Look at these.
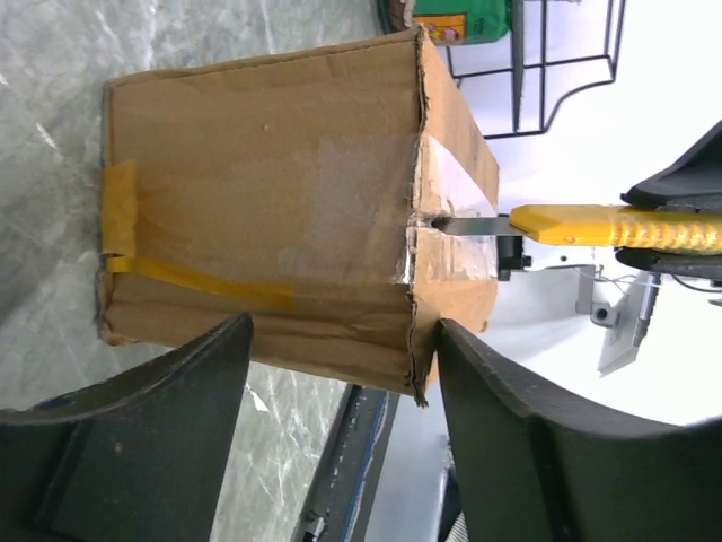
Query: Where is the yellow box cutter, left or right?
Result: right
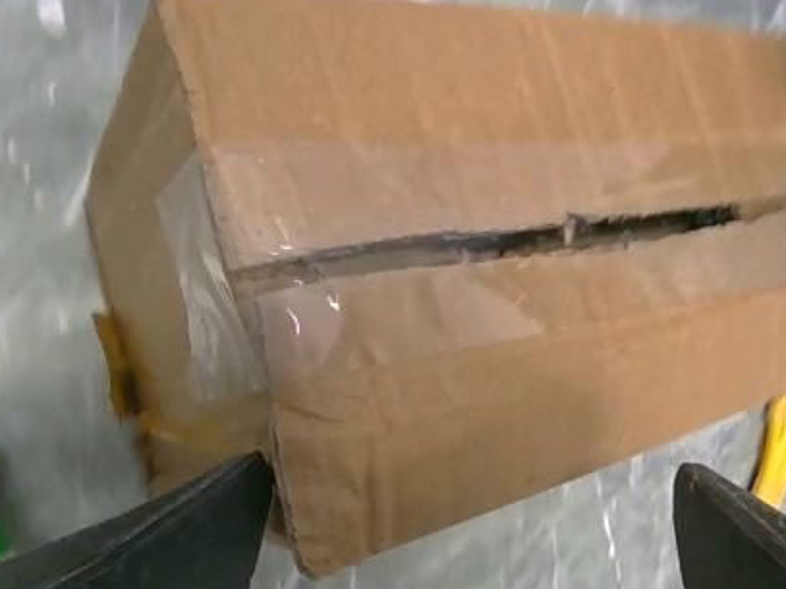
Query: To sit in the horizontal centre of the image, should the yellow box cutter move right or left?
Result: left
